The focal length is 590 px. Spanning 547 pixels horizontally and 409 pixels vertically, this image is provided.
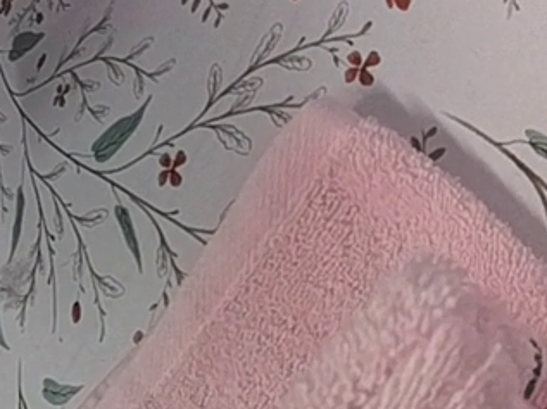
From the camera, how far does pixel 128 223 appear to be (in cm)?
21.1

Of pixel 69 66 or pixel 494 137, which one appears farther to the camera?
pixel 69 66

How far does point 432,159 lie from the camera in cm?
15.3

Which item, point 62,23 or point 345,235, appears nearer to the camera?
point 345,235

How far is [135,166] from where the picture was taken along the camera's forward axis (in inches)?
8.49

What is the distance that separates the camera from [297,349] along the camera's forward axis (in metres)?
0.156

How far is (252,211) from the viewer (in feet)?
0.570

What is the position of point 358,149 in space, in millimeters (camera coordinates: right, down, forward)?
(23, -15, 157)

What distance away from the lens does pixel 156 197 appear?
20.6 centimetres

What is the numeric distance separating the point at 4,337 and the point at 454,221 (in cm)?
20.3

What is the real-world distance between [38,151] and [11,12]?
0.110 meters

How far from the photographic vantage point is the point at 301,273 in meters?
0.160

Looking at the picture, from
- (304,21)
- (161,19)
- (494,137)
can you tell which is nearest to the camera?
(494,137)

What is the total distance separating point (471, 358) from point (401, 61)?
0.345 ft

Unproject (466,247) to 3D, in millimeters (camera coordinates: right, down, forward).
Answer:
(46, 10, 136)

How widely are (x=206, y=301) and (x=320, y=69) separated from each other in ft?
0.261

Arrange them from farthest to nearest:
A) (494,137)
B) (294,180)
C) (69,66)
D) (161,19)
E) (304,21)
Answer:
(69,66)
(161,19)
(304,21)
(294,180)
(494,137)

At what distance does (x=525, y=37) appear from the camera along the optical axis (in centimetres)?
14.5

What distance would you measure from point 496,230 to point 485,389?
0.062m

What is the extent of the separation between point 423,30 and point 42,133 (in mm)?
177

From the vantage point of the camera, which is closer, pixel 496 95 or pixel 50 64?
pixel 496 95

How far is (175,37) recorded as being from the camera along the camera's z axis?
219 millimetres

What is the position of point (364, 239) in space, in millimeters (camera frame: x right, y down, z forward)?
(24, 9, 151)
